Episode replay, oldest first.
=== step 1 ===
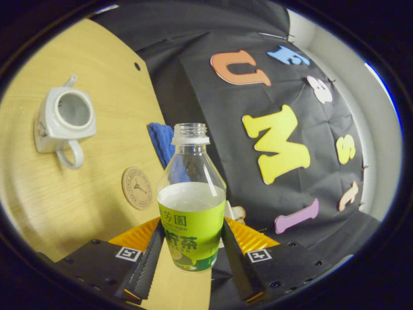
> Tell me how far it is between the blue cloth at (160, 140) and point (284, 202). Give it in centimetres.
64.6cm
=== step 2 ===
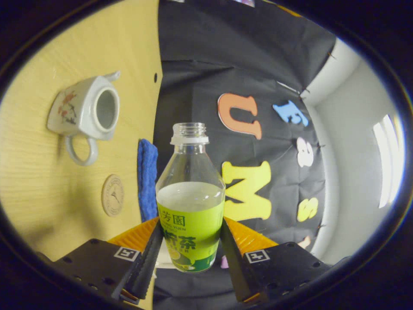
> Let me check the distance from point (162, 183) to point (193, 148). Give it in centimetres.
4.4cm
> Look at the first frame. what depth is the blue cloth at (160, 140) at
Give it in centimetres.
39.1cm
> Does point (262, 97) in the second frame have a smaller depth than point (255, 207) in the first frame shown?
no
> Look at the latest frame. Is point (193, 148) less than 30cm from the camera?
yes
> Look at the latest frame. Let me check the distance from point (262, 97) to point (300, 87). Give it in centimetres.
70.3cm
